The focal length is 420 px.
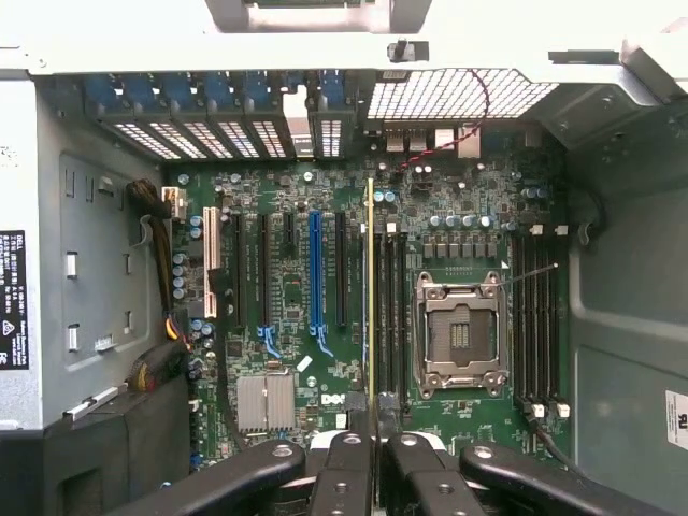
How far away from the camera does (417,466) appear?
9.7 centimetres

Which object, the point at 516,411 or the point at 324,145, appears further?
the point at 516,411

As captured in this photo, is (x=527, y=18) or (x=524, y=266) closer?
(x=524, y=266)

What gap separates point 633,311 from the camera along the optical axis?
0.912 feet

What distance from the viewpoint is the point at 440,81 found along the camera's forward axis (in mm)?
243

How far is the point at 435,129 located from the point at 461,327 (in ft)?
0.514

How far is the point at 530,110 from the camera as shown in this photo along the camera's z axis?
293 mm

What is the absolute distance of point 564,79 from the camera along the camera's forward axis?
0.692 ft

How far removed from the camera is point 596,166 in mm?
308

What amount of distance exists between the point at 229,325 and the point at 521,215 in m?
0.252

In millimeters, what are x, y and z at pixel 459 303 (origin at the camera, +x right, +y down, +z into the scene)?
(93, 32, 339)

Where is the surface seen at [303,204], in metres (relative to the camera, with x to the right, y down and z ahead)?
(-0.031, -0.047, 0.338)

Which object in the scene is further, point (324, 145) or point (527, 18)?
point (527, 18)

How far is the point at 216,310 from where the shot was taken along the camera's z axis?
1.062ft

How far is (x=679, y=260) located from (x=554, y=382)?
0.142 metres

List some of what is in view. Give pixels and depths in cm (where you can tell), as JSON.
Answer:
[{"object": "ram", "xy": [371, 291]}, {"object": "processor socket", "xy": [461, 334], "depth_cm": 34.2}]

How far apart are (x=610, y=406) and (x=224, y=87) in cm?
33.0

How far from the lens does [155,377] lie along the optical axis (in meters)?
0.273
